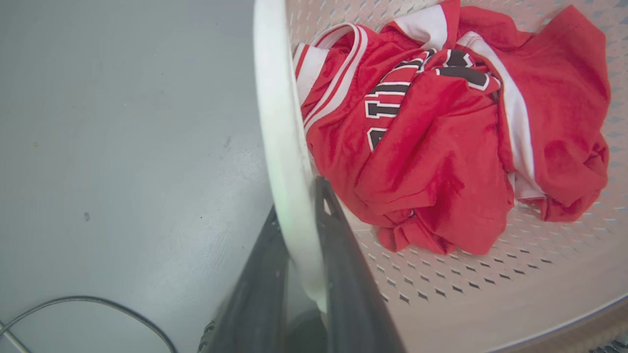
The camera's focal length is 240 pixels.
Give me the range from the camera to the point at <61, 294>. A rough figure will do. ~12 inches
